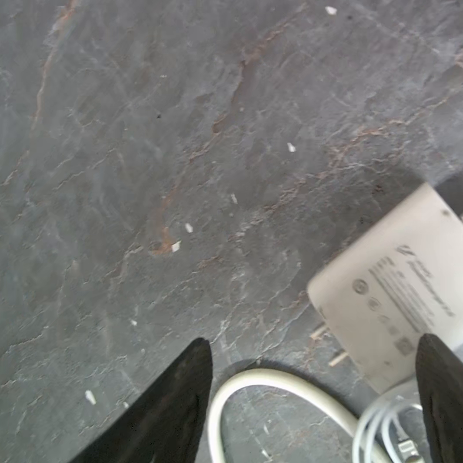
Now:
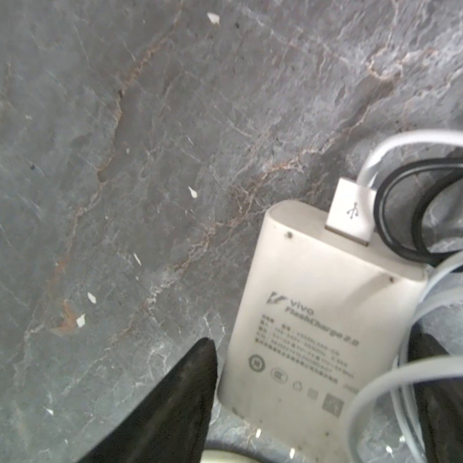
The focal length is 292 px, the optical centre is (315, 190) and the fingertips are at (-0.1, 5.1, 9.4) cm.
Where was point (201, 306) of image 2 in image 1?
[283, 242]
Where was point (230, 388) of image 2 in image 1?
[326, 291]
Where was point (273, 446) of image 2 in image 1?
[327, 372]
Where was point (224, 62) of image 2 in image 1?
[334, 45]
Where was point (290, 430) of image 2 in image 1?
[357, 345]
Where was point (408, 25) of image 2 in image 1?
out of view
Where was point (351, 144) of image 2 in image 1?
[433, 118]
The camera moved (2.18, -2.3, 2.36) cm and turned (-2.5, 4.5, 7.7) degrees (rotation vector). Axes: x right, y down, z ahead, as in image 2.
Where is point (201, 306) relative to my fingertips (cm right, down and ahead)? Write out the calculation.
Match in image 1: (283, 242)
Lens distortion: small
Corrected for the turn = (283, 242) rotated by (2.5, -4.5, -7.7) degrees = (266, 235)
Disparity in y = 235 - 306 = -71 px
Pixels from centre = 235 - 190 = 45 px
Depth = (focal length * move down - pixels from centre * move ahead) / disparity = (292 * (-2.3) - 45 * 2.36) / (-71) = (-671.6 - 106.2) / (-71) = -777.8 / (-71) = 11.0 cm
Right of the camera ≈ -4.3 cm
Down from the camera ≈ 4.1 cm
From the fingertips = (right, down, depth) - fingertips = (-4.3, 4.1, 11.0) - (-0.1, 5.1, 9.4) = (-4.2, -1.0, 1.6) cm
Is that point where the fingertips would close? no
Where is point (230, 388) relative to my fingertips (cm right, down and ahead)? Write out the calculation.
Match in image 1: (326, 291)
Lens distortion: small
Corrected for the turn = (326, 291) rotated by (2.5, -4.5, -7.7) degrees = (316, 276)
Disparity in y = 276 - 388 = -112 px
Pixels from centre = 276 - 190 = 86 px
Depth = (focal length * move down - pixels from centre * move ahead) / disparity = (292 * (-2.3) - 86 * 2.36) / (-112) = (-671.6 - 202.96) / (-112) = -874.56 / (-112) = 7.8 cm
Right of the camera ≈ -2.3 cm
Down from the camera ≈ 5.0 cm
From the fingertips = (right, down, depth) - fingertips = (-2.3, 5.0, 7.8) - (-0.1, 5.1, 9.4) = (-2.2, -0.1, -1.6) cm
Is that point where the fingertips would close? maybe
